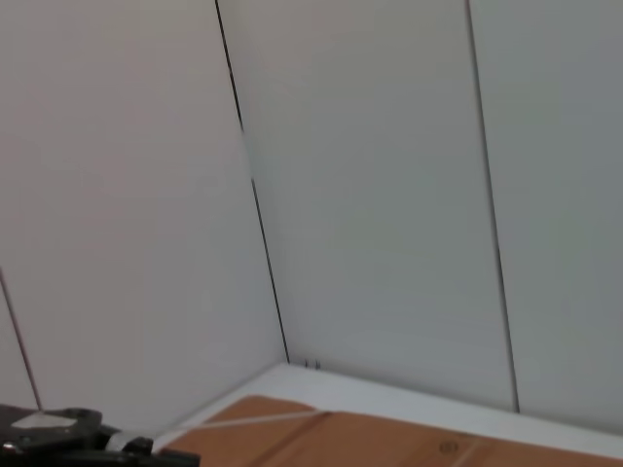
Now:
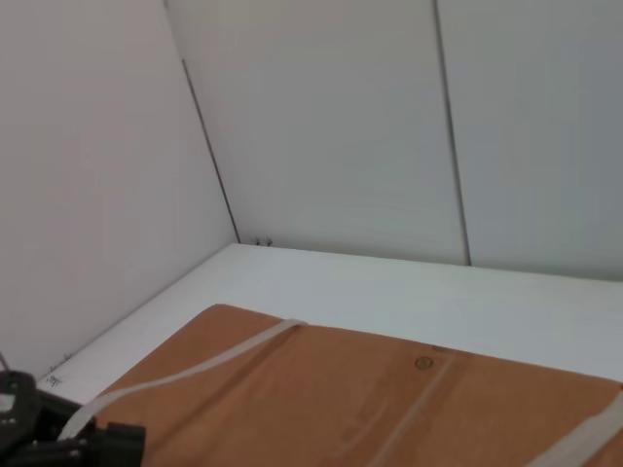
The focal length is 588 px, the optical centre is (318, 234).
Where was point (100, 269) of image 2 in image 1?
[157, 377]
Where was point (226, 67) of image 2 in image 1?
[295, 201]
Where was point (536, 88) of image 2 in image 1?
[584, 249]
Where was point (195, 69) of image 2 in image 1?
[267, 200]
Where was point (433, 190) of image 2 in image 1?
[482, 333]
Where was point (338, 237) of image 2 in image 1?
[385, 368]
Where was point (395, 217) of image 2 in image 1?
[443, 355]
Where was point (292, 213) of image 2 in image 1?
[343, 339]
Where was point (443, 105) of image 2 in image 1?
[494, 255]
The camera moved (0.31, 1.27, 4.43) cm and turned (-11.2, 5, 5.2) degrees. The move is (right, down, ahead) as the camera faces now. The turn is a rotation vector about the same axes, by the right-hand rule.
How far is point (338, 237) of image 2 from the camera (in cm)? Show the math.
In image 1: (385, 368)
Lens distortion: small
With the camera's turn undone = (385, 368) rotated by (11.2, -5, -5.2) degrees = (339, 246)
Disparity in y = 246 - 237 = 9 px, too small to triangulate
Estimated depth: about 80.4 cm
